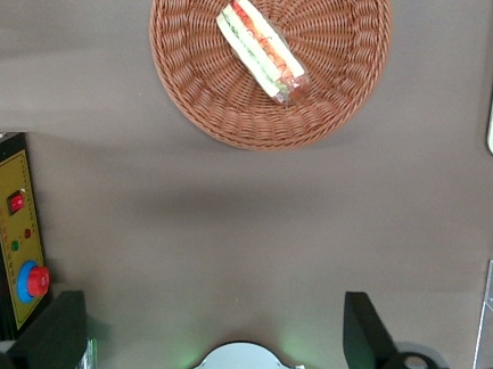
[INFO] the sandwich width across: 5 cm
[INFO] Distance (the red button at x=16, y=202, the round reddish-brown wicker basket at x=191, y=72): 29 cm
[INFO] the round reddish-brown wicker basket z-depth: 59 cm
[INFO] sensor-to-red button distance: 59 cm
